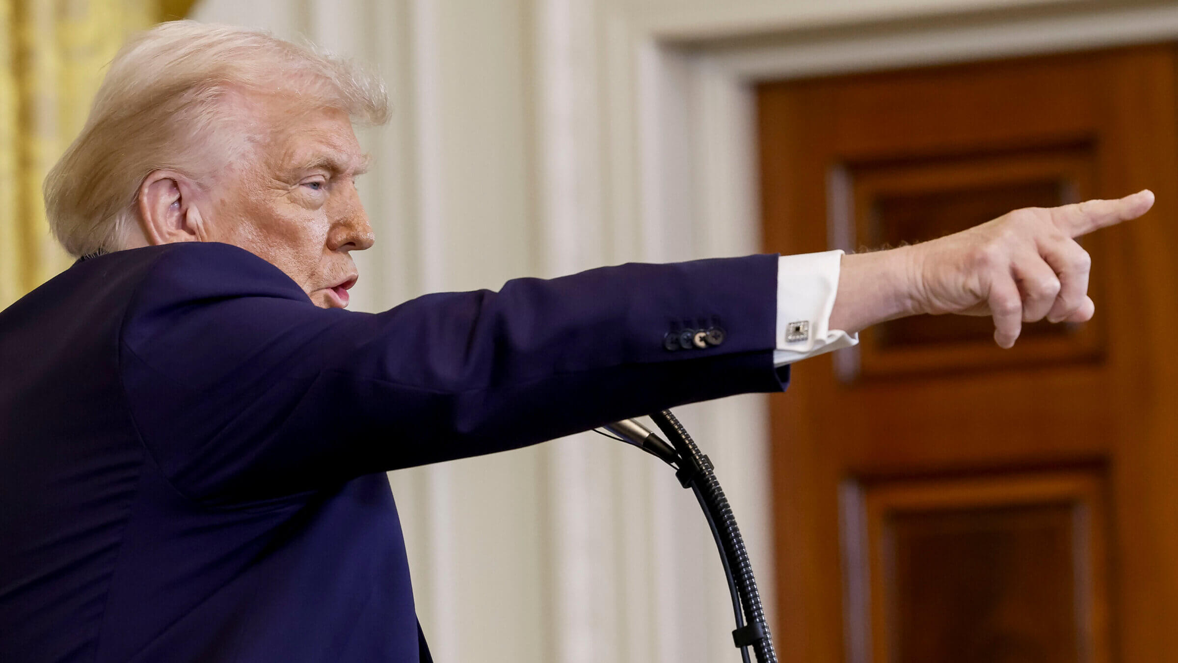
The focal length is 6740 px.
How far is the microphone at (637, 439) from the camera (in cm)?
612.8
